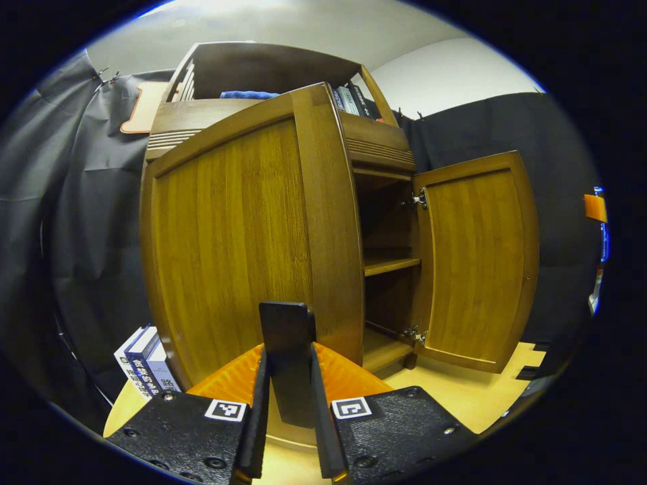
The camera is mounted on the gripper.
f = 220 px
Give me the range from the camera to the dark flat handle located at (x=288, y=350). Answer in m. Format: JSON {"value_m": 0.106}
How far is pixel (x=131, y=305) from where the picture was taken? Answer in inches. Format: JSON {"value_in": 17.1}
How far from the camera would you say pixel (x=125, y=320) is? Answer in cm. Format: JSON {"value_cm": 41.0}
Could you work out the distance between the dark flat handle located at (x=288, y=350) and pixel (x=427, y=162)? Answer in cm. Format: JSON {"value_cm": 122.0}
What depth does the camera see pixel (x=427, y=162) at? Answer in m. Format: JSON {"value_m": 1.009}
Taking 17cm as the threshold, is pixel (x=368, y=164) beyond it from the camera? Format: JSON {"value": true}
